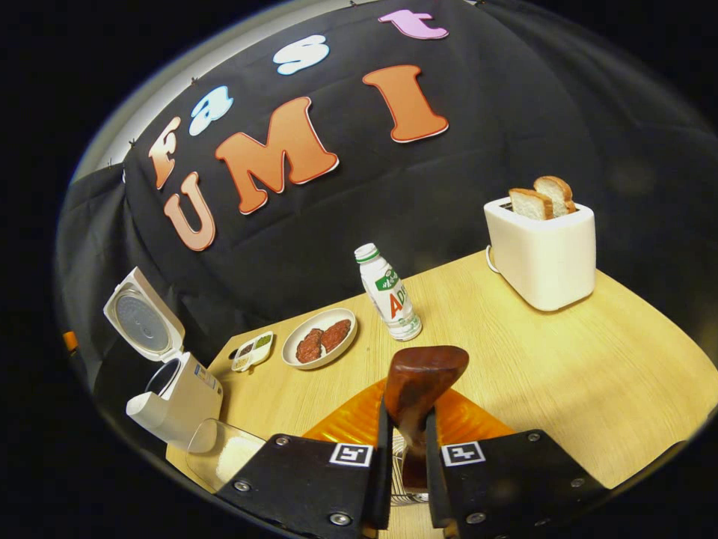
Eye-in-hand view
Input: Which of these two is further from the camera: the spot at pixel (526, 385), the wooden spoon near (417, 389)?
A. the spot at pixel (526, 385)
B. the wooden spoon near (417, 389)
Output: A
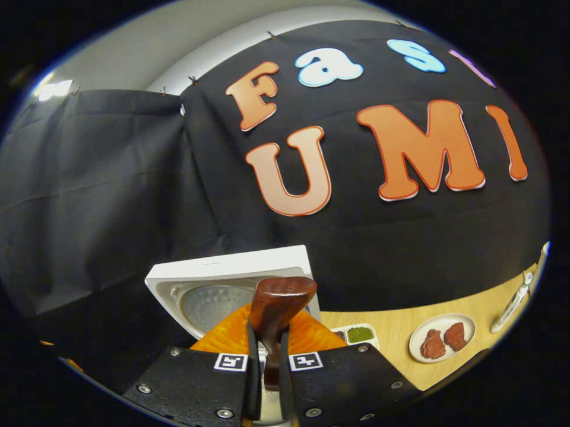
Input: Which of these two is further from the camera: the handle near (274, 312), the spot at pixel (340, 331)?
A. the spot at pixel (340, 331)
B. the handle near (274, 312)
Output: A
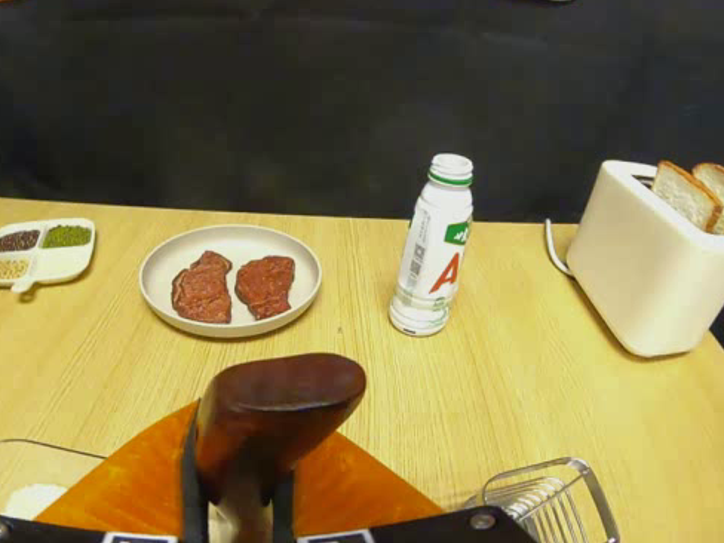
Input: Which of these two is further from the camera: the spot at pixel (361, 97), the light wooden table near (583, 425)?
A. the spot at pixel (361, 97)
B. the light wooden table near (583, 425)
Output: A
